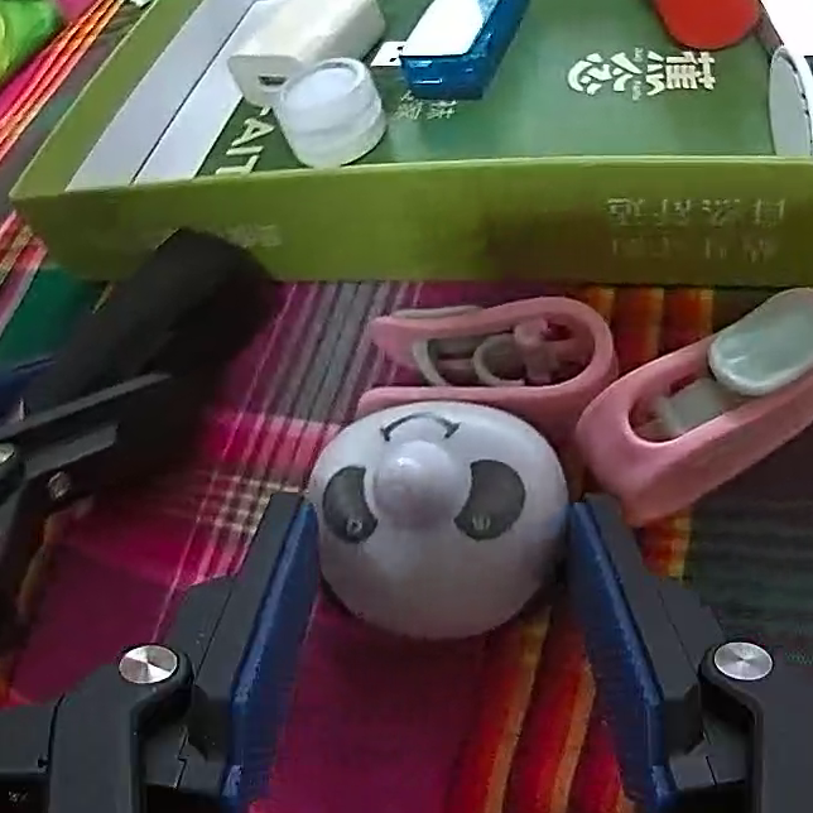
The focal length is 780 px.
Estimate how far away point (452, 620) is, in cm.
11.2
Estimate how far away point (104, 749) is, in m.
0.063
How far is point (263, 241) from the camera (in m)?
0.173
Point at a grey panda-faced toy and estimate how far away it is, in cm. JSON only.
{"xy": [428, 547], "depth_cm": 10.9}
